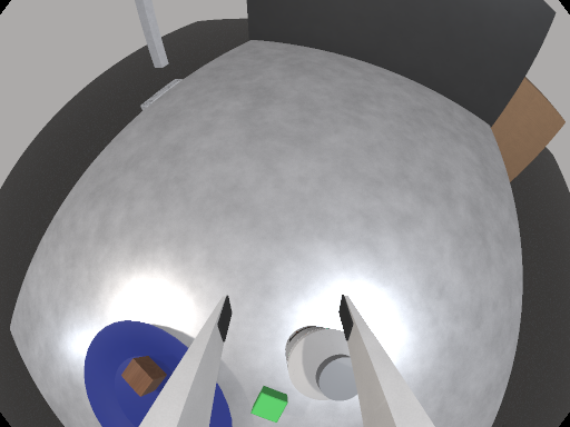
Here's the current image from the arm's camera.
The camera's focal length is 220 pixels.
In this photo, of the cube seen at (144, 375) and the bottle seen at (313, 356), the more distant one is the cube.
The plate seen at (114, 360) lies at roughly 190 mm from the camera.
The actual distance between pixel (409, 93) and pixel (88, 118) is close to 2956 mm.
